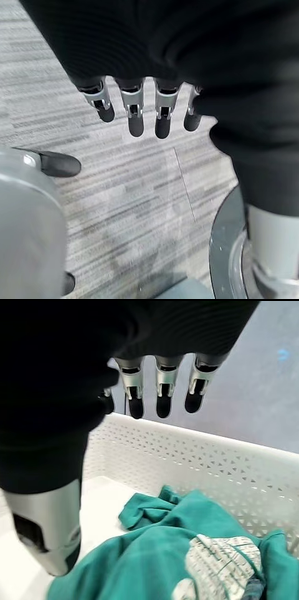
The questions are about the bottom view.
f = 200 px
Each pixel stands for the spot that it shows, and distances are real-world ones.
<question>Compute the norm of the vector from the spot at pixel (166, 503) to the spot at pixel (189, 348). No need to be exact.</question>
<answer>about 9 in</answer>
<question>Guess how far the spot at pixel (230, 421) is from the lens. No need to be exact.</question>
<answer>about 19 in</answer>
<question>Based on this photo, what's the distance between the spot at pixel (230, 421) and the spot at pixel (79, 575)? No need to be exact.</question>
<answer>about 18 in</answer>
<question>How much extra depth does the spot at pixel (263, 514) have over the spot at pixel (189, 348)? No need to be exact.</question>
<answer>about 6 in</answer>
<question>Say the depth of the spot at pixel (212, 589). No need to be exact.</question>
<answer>about 6 in</answer>
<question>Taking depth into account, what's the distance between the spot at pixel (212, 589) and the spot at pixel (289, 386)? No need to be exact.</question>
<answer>about 17 in</answer>
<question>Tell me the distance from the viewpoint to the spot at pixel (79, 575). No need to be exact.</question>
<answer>about 6 in</answer>
